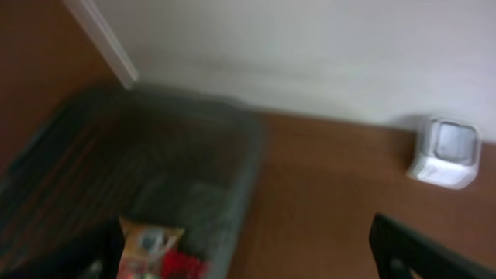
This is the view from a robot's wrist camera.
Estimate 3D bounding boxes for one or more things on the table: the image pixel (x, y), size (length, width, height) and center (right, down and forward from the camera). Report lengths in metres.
white square container: [447, 154]; [0.122, 0.117, 0.091]; [0.422, 0.033, 0.544] m

